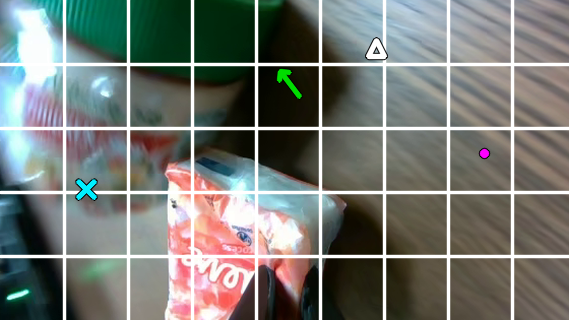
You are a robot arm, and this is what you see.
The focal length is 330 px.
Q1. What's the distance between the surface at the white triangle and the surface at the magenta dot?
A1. 4.0 cm

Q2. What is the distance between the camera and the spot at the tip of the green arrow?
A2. 11.6 cm

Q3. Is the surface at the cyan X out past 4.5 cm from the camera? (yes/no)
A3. Yes

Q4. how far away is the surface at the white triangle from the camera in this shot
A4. 9.2 cm

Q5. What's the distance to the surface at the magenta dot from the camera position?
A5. 7.8 cm

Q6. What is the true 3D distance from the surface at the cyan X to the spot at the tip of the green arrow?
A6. 7.2 cm

